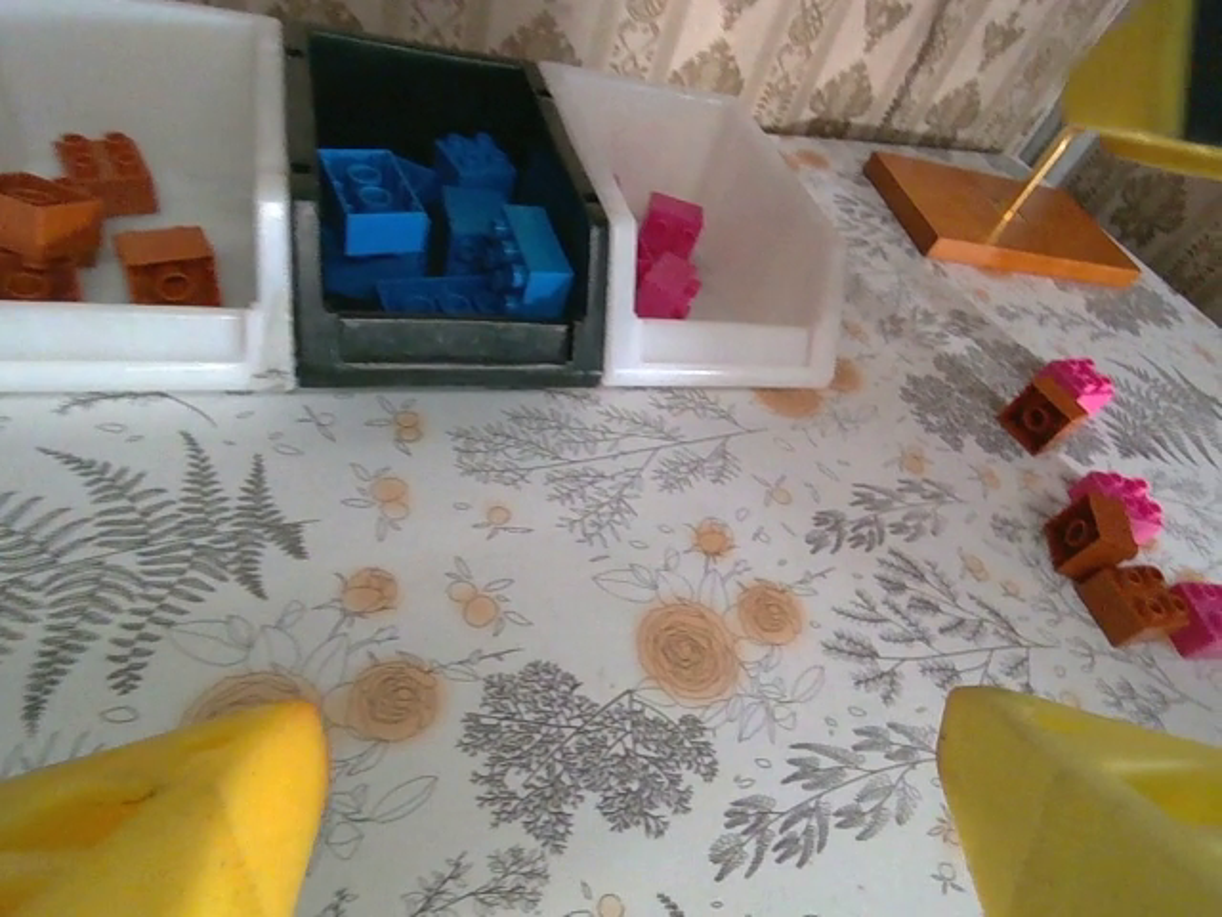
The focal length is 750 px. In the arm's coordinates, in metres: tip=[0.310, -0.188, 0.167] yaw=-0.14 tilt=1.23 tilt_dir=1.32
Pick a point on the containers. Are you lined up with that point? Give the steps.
Containers: at (440, 348)
Where the gripper would land, going straight down: below the image
Offset right in the image ≈ -0.043 m
Offset up in the image ≈ 0.189 m
Image right, in the arm's axes = (cos(yaw), sin(yaw)) = (cos(-0.14), sin(-0.14)) = (0.990, -0.140)
Image up, in the arm's axes = (-sin(yaw), cos(yaw)) = (0.140, 0.990)
Move = offset right · image right + offset up · image up = -0.043 · (0.990, -0.140) + 0.189 · (0.140, 0.990) = (-0.016, 0.193) m
Target = tip + move = (0.310, -0.188) + (-0.016, 0.193) = (0.294, 0.005) m
Distance to move = √((-0.016)² + 0.193²) = 0.194 m
Lined up (within 0.02 m)? 0.194 ≥ 0.02, so no
